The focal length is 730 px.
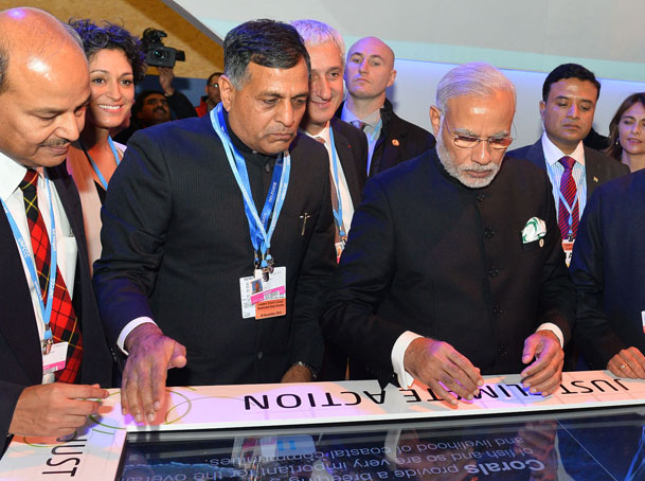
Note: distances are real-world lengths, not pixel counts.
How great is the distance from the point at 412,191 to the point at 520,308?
1.66 feet

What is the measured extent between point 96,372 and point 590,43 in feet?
15.6

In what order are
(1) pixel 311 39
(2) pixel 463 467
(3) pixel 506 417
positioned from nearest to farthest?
(2) pixel 463 467
(3) pixel 506 417
(1) pixel 311 39

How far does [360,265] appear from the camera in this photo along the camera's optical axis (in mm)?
2265

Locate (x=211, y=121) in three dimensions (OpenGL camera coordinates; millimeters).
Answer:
(-350, 376, -2302)

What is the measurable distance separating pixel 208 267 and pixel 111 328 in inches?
15.0

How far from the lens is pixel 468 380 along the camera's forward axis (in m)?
1.73

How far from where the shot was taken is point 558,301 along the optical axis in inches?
91.8

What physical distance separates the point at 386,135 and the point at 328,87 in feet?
2.49

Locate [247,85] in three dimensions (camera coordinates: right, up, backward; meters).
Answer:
(-0.22, 0.45, -2.12)

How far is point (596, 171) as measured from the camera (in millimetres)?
3529

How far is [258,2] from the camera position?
4916mm

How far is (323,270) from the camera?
8.02ft

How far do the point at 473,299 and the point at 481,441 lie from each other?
700 millimetres

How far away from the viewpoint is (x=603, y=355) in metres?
2.23

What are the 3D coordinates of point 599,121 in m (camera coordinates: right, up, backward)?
(2.53, 1.09, -6.50)

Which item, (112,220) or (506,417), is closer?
(506,417)

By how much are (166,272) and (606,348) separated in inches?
54.2

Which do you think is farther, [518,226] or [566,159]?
[566,159]

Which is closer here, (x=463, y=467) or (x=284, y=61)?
(x=463, y=467)

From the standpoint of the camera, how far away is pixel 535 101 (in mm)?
6219

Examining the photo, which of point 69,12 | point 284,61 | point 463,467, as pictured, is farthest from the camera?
point 69,12

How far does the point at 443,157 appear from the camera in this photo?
7.64 ft
